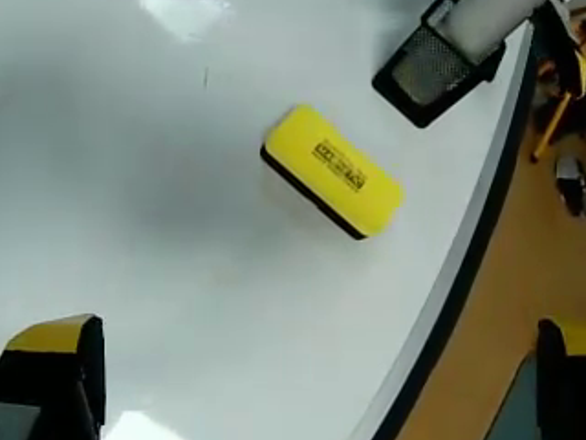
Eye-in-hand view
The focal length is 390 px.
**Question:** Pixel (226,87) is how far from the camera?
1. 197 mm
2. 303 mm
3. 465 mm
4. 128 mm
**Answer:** 2

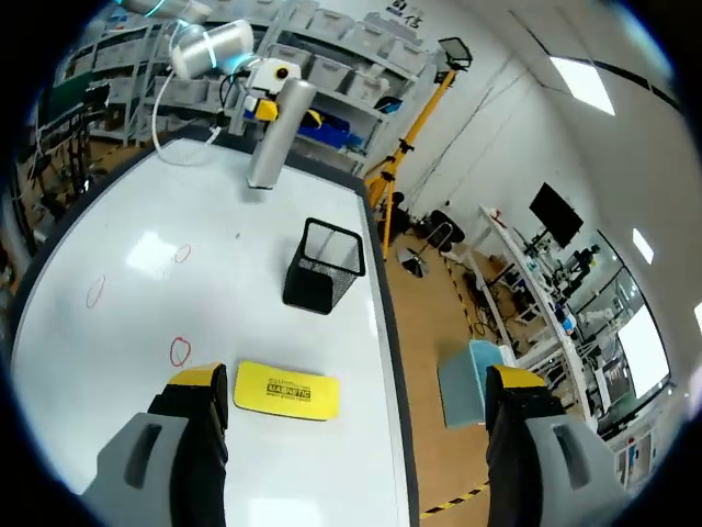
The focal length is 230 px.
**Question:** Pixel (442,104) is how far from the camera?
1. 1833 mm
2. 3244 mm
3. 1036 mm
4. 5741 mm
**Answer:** 1

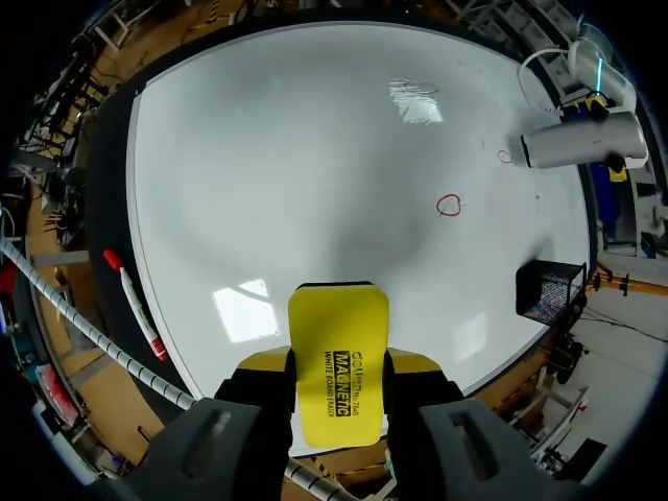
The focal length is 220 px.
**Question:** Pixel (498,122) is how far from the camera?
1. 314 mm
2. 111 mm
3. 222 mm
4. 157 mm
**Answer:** 3

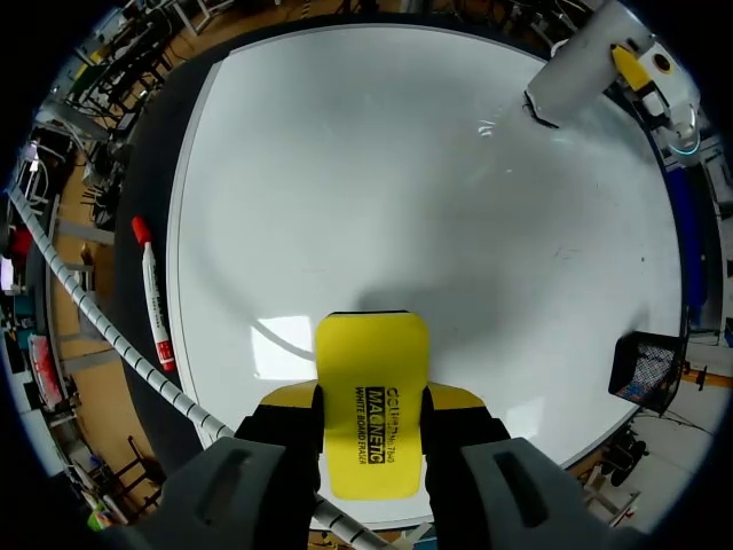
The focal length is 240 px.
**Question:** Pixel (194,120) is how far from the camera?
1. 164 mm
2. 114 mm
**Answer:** 1

